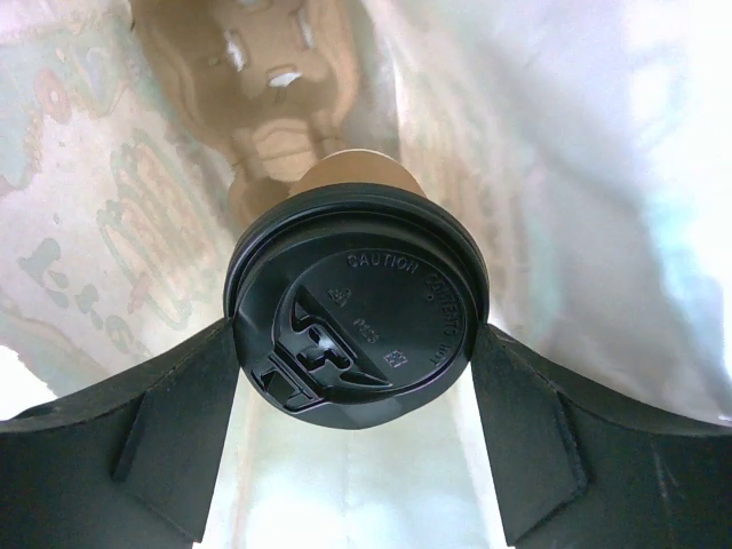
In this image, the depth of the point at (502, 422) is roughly 11.1 cm.
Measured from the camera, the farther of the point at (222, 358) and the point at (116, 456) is the point at (222, 358).
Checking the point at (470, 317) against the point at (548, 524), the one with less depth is the point at (548, 524).
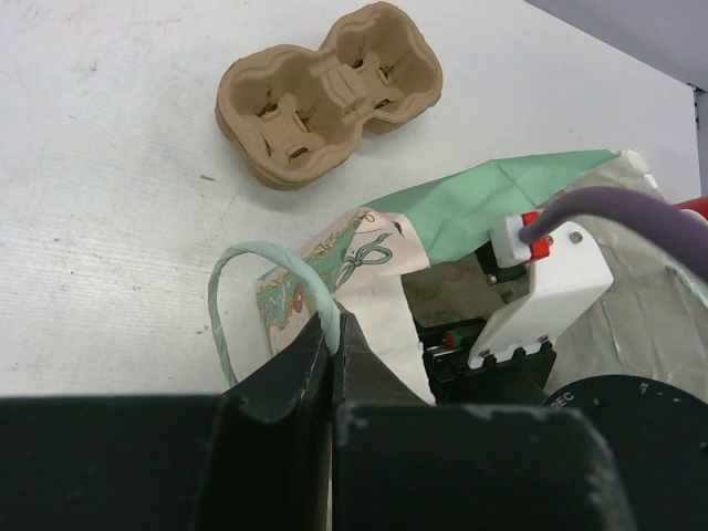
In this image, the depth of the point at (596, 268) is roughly 20.1 cm.
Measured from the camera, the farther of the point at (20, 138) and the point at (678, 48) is the point at (678, 48).
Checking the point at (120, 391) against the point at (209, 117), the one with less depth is the point at (120, 391).
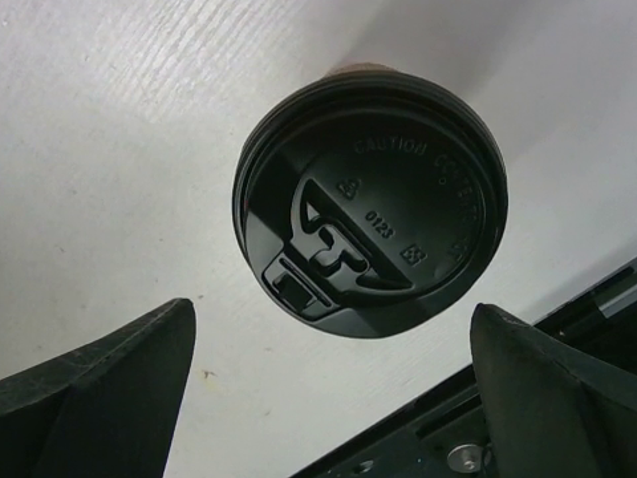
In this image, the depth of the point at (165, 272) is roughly 29.9 cm.
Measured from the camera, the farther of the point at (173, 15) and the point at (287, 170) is the point at (173, 15).
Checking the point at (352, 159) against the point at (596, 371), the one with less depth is the point at (596, 371).
